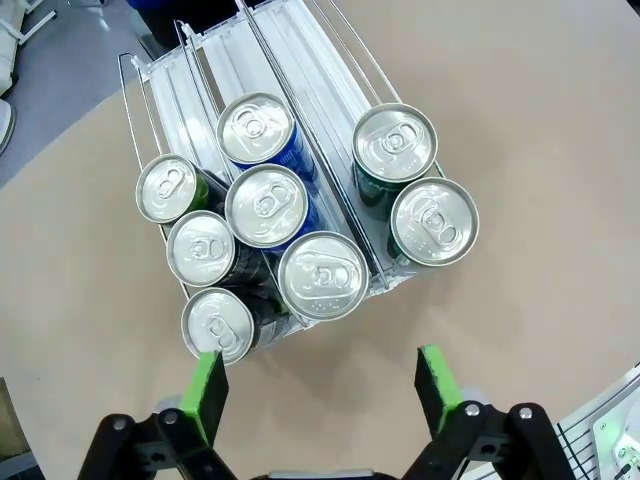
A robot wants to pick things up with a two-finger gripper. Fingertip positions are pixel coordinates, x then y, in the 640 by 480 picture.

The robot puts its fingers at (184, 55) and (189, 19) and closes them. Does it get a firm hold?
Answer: Yes

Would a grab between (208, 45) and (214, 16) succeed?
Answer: No

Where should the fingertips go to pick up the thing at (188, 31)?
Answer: [[169, 41], [203, 28]]

